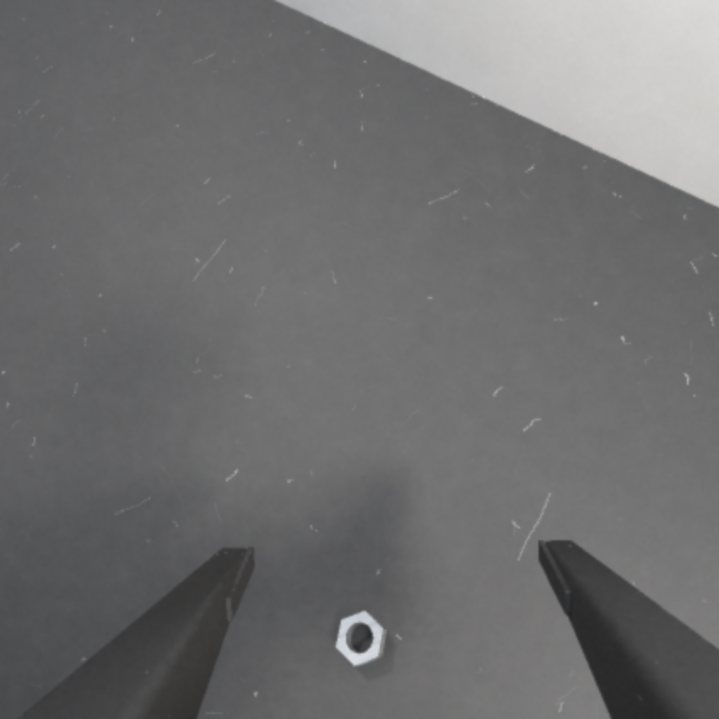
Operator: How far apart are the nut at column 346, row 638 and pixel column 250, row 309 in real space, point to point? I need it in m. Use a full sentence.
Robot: The real-world distance between the nut at column 346, row 638 and pixel column 250, row 309 is approximately 0.163 m.
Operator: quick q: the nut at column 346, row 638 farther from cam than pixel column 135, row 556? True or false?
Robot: False.
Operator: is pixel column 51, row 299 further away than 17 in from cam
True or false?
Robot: False.
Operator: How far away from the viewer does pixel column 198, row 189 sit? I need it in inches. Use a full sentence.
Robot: Looking through the camera, pixel column 198, row 189 is about 14.3 in away.
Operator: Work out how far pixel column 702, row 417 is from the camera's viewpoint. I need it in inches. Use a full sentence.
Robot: The distance between the lens and pixel column 702, row 417 is 9.7 in.
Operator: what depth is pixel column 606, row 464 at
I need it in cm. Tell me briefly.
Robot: The depth of pixel column 606, row 464 is 24.6 cm.
